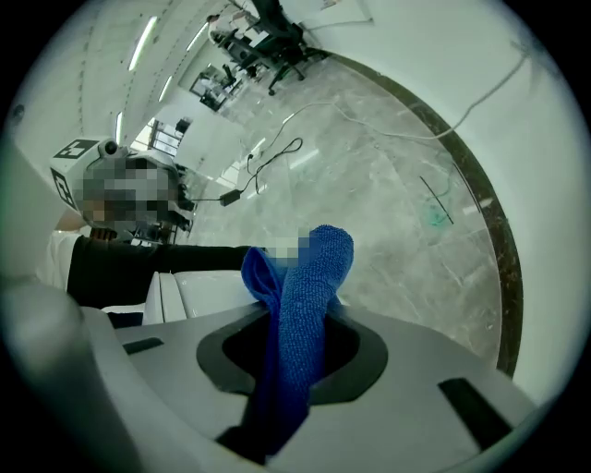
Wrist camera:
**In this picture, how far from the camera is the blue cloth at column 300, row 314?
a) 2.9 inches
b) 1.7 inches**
a

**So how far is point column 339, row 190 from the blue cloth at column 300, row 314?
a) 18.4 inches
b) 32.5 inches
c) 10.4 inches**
a

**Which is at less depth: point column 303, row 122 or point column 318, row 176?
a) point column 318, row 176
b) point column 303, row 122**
a

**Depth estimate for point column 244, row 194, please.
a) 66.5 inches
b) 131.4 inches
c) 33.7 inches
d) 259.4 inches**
c

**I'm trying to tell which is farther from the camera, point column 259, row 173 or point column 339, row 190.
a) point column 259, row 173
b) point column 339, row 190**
a

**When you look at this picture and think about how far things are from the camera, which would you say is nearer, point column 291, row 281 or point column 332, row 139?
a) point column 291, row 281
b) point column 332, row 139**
a

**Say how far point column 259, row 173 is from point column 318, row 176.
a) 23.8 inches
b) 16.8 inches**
b

